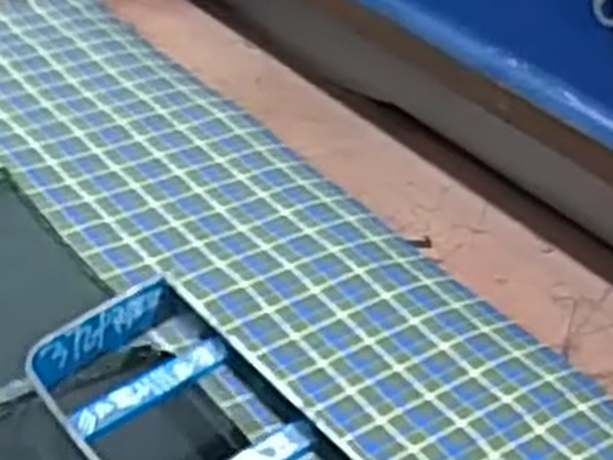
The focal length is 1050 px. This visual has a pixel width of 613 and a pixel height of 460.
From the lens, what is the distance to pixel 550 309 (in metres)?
0.765

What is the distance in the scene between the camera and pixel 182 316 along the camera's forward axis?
0.685 meters

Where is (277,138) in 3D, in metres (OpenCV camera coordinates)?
(-0.024, -0.079, 0.938)

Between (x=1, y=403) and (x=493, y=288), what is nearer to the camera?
(x=1, y=403)

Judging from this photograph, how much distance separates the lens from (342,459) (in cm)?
54.8

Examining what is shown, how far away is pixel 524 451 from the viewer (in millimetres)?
621

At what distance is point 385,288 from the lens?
0.756 meters

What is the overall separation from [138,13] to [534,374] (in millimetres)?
658

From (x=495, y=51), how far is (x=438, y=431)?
32.9cm

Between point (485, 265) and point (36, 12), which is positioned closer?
point (485, 265)

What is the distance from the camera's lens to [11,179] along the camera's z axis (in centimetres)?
86.5

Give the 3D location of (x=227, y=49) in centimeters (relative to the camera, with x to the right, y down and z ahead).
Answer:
(-7.8, -18.1, 109.5)

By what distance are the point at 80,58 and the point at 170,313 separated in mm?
455

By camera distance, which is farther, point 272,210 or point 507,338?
point 272,210

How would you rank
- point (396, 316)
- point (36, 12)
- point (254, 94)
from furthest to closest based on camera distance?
1. point (36, 12)
2. point (254, 94)
3. point (396, 316)

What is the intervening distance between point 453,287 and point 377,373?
0.112m

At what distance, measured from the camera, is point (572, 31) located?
755mm

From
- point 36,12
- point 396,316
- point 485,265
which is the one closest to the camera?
point 396,316

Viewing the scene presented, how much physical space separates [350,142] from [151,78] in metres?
0.202

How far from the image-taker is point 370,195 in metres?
0.893

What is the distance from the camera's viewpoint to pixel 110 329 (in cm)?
65.5

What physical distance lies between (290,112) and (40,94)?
0.736 ft

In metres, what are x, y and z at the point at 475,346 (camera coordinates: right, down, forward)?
(0.115, 0.079, 0.705)
